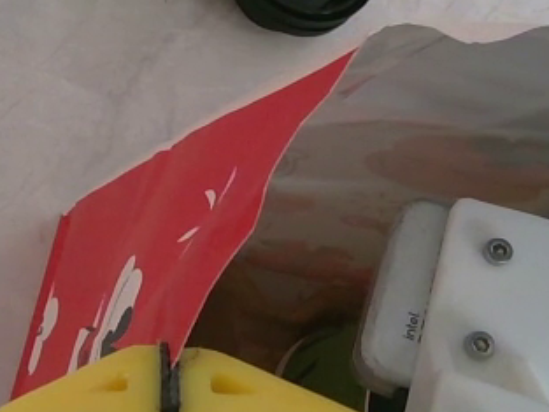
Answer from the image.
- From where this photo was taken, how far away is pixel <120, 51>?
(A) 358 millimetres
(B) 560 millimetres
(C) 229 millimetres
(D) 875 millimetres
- (A)
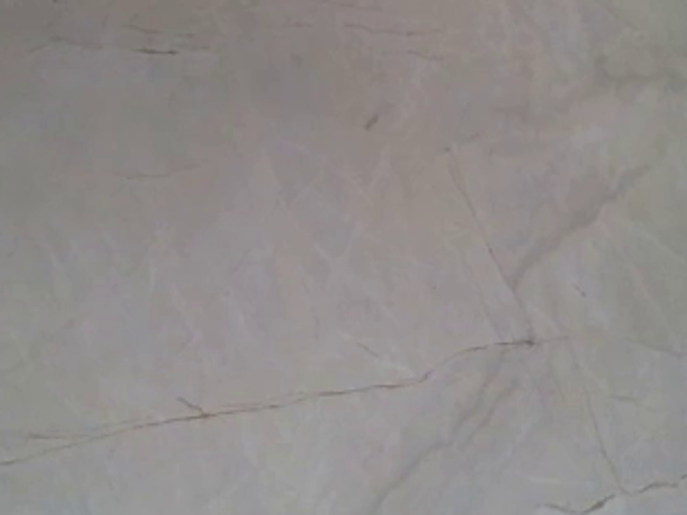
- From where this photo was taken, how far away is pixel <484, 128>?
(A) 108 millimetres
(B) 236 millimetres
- (B)
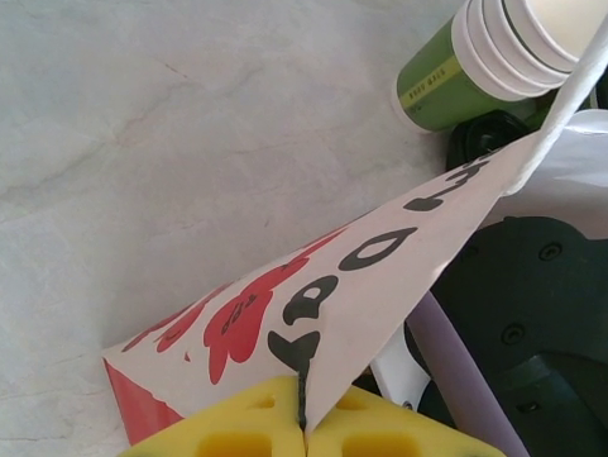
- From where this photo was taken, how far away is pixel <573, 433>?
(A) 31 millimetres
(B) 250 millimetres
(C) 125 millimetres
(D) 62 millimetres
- (C)
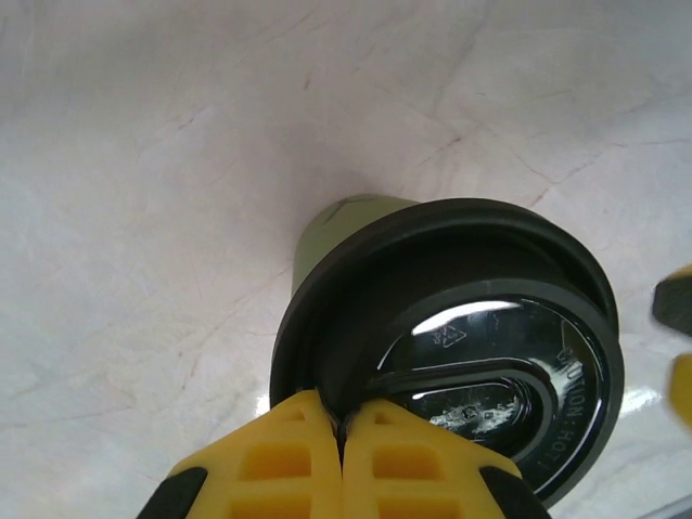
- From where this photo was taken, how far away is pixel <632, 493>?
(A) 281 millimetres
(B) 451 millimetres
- (A)
